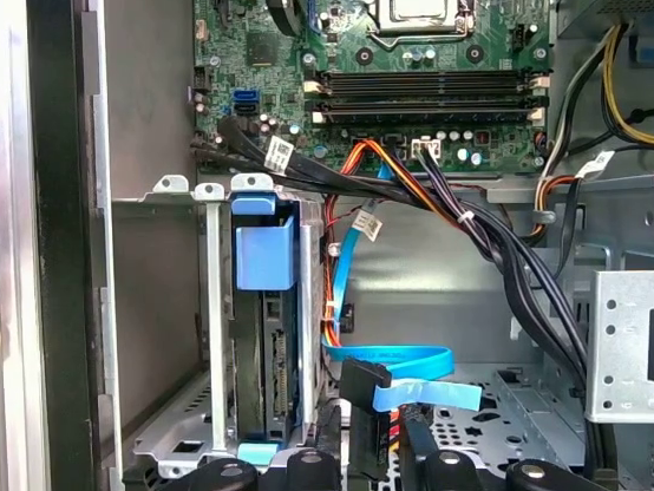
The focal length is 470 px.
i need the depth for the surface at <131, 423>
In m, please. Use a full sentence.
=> The surface at <131, 423> lies at roughly 0.231 m from the camera.
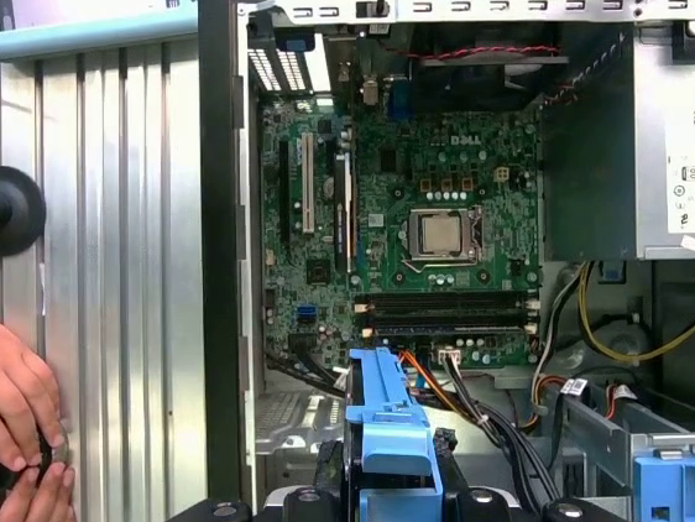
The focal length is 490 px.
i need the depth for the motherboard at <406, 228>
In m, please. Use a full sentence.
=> The motherboard at <406, 228> lies at roughly 0.432 m from the camera.
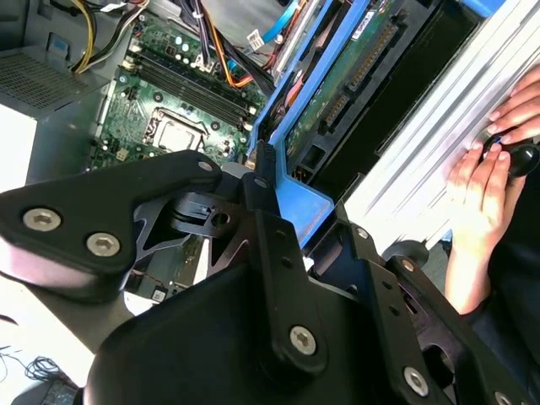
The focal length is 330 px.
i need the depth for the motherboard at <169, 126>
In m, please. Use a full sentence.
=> The motherboard at <169, 126> lies at roughly 0.413 m from the camera.
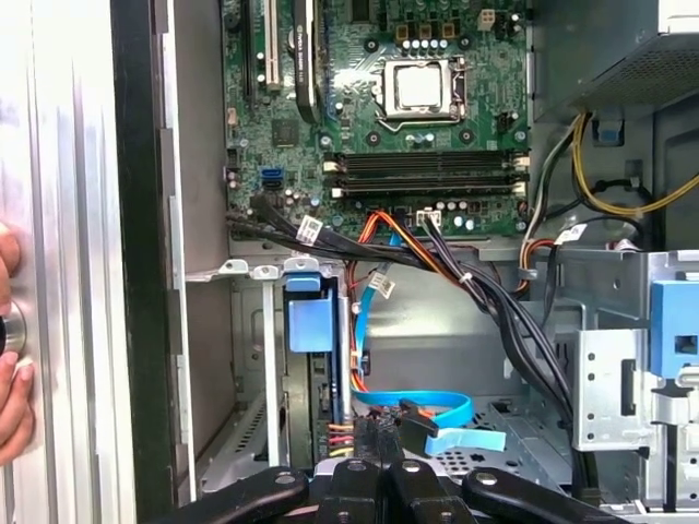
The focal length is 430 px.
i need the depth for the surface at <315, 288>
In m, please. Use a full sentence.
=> The surface at <315, 288> lies at roughly 0.215 m from the camera.
